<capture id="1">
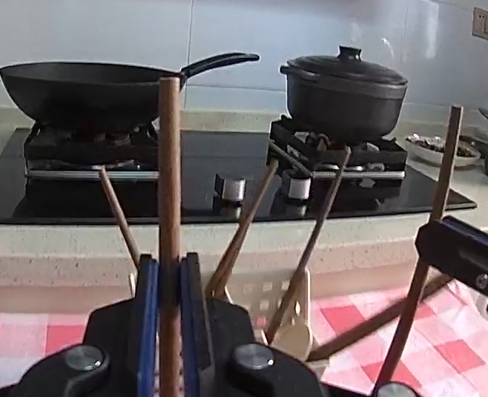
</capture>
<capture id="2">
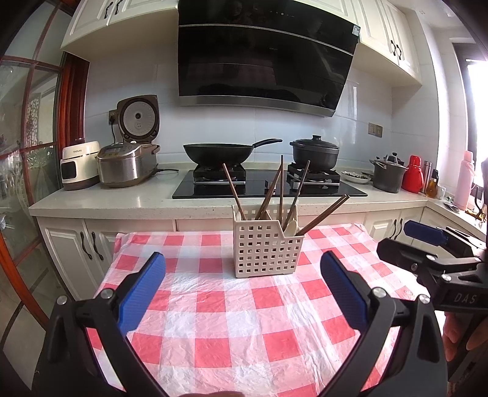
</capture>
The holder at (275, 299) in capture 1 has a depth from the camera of 39.5 cm.
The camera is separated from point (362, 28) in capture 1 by 112.5 cm.
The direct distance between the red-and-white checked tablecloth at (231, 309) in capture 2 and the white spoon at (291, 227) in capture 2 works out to 22.6 cm.
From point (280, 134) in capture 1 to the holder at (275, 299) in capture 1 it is 54.0 cm.
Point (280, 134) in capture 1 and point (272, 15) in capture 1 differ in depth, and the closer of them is point (280, 134) in capture 1.
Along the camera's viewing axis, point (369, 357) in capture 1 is 50.7 cm out.
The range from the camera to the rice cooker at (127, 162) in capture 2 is 66.3 cm.
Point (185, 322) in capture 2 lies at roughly 27.4 cm from the camera.
